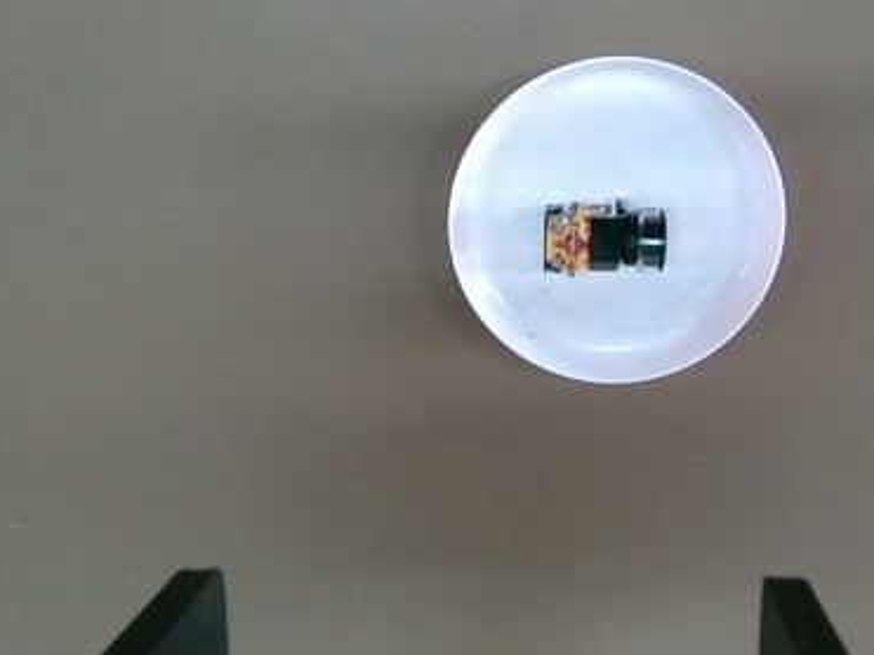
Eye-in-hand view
Question: how much further does the gripper need to advance to be level with the small white plate at column 627, row 128
In mm, please. Reply in plain English.
Answer: About 350mm along the axis.

Question: In the image seen by the wrist camera, must the arm shift upward or downward to aim at the small white plate at column 627, row 128? Reply in plain English.
Answer: Up, in the camera frame.

Question: The small white plate at column 627, row 128 is on the left or the right of the end effector? Reply in plain English.
Answer: I'd say right.

